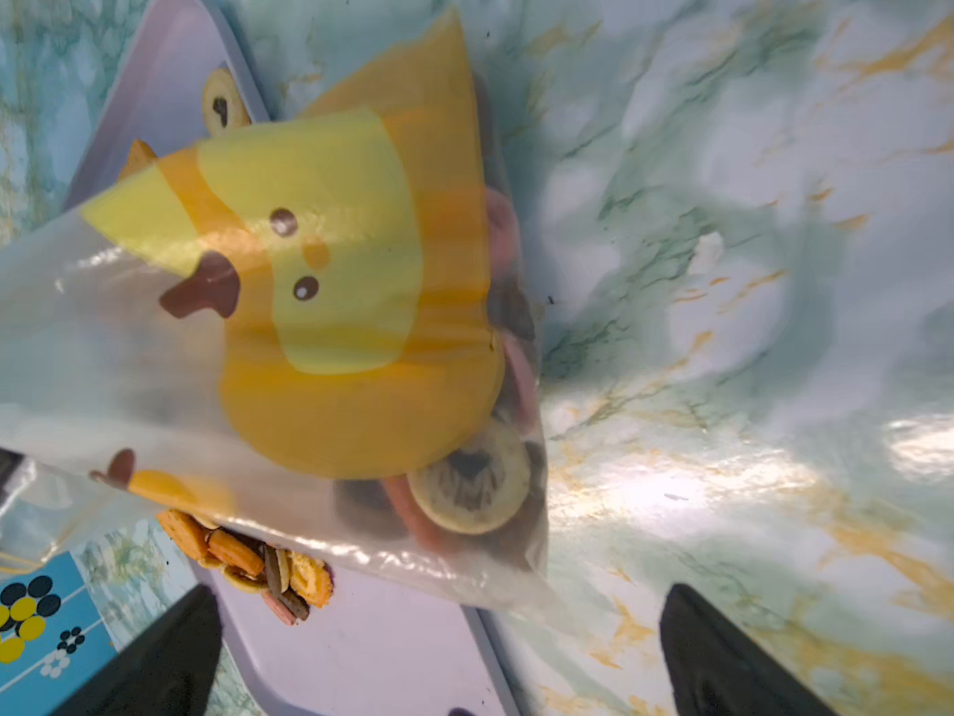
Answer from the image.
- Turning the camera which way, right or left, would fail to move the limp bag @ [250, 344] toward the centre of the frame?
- Right
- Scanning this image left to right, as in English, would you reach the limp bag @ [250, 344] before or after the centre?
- Before
